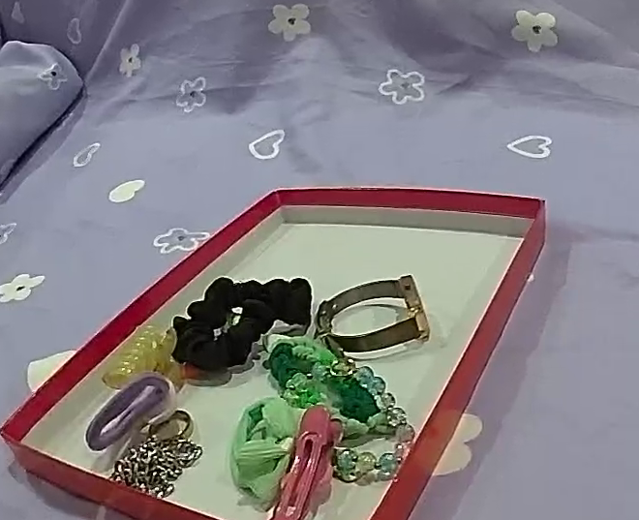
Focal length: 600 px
Q: In this image, is point x=526, y=24 over 30 in away from the camera? (yes/no)
A: No
Q: In this image, is point x=116, y=188 over 10 in away from the camera? (yes/no)
A: Yes
Q: In this image, is point x=337, y=472 over 20 in away from the camera? (yes/no)
A: No
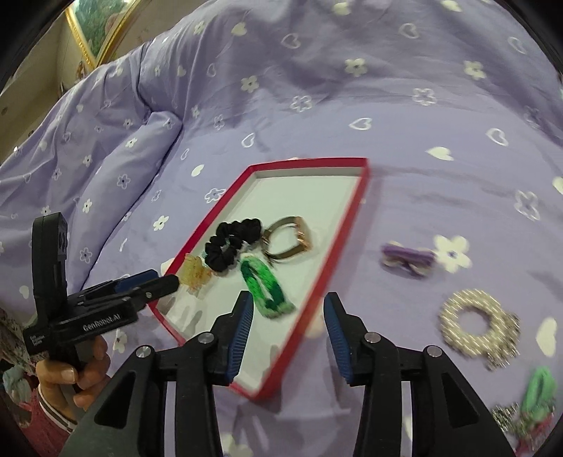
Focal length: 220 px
Q: In this image, is point x=173, y=120 over 9.8 in away from the camera? (yes/no)
A: Yes
Q: In this image, is point x=228, y=347 over 5 in away from the camera? (yes/no)
A: No
Q: In this image, is point x=119, y=358 over 5 in away from the camera? (yes/no)
A: Yes
